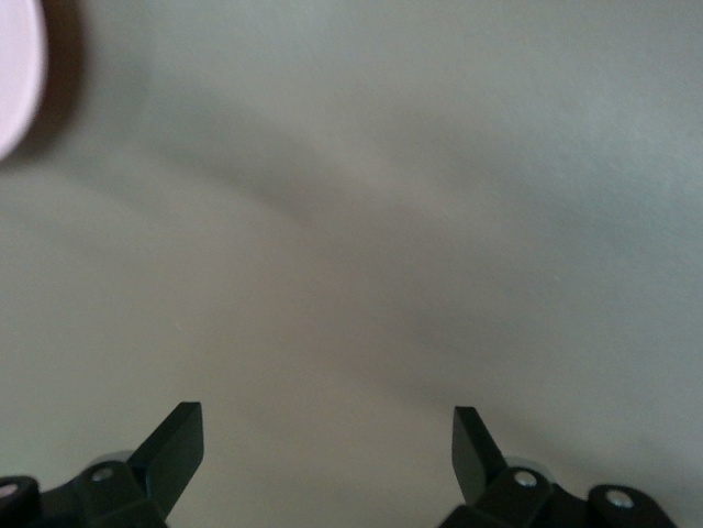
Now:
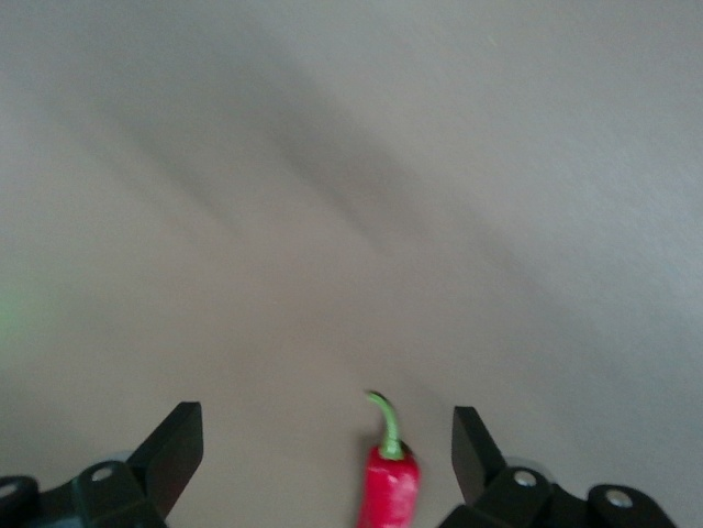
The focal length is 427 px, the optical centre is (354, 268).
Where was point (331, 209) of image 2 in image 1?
[446, 406]
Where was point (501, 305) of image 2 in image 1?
[596, 433]
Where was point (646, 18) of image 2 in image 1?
[666, 246]
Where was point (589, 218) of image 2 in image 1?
[652, 368]
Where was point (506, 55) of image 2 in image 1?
[566, 286]
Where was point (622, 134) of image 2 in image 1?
[666, 315]
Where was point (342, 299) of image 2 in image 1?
hidden
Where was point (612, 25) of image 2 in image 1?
[642, 254]
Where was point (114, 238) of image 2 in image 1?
[262, 462]
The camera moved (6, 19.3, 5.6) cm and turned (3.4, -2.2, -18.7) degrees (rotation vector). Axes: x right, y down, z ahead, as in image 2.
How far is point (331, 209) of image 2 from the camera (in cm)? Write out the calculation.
Same point in image 1: (446, 406)
Lens distortion: small
With the camera's turn undone = (446, 406) rotated by (-3.4, 2.2, 18.7) degrees = (410, 461)
Shift in y = 461 - 209 = 252 px
Pixels from centre = 461 - 268 = 193 px
Depth = (focal length * move down - pixels from centre * move ahead) / shift = (427 * 19.3 - 193 * 5.6) / 252 = (8241.1 - 1080.8) / 252 = 7160.3 / 252 = 28.4 cm
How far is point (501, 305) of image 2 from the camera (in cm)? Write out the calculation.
Same point in image 1: (596, 433)
Lens distortion: small
With the camera's turn undone = (596, 433) rotated by (-3.4, 2.2, 18.7) degrees = (552, 542)
Shift in y = 542 - 305 = 237 px
Pixels from centre = 542 - 268 = 274 px
Depth = (focal length * move down - pixels from centre * move ahead) / shift = (427 * 19.3 - 274 * 5.6) / 237 = (8241.1 - 1534.4) / 237 = 6706.7 / 237 = 28.3 cm
